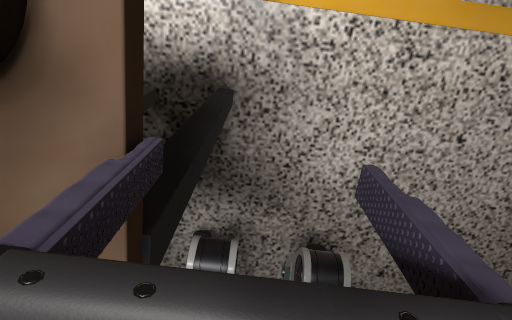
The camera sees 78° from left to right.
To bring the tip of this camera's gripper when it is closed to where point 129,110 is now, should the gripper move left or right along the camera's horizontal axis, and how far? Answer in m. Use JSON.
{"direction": "left", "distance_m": 0.074}

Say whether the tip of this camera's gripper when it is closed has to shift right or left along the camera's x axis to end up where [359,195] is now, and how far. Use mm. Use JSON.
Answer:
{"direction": "right", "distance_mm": 63}

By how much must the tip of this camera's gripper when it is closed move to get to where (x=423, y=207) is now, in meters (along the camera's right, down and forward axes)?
(0.077, 0.017, -0.056)

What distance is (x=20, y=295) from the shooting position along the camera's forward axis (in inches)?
2.48

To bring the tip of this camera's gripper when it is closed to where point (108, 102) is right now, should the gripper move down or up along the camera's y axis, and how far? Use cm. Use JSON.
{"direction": "up", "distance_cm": 3.6}

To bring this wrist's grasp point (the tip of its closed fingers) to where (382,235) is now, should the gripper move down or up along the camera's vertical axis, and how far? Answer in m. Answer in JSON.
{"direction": "down", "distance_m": 0.034}

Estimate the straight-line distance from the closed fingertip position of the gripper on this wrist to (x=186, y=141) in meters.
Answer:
0.260

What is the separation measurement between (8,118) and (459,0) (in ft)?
3.531

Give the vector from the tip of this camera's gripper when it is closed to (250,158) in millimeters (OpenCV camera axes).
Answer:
(-22, -10, 841)

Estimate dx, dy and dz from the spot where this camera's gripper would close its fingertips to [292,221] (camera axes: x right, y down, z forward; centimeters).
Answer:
(12.6, 21.4, 92.1)

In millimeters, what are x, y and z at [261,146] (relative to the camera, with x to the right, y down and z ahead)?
(18, -44, 1034)

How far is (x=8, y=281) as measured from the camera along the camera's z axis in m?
0.066

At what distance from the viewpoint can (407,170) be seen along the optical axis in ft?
3.467

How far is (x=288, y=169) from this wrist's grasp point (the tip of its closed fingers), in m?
0.860

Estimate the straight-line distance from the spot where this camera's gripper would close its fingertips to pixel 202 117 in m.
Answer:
0.403

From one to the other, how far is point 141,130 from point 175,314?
15.4 cm

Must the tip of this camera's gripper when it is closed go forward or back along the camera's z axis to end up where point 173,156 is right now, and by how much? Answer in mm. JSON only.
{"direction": "forward", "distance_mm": 177}

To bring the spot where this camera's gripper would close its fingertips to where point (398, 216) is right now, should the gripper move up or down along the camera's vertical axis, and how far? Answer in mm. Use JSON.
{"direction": "down", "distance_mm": 22}

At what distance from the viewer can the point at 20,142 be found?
17.6cm

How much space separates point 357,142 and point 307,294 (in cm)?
100.7
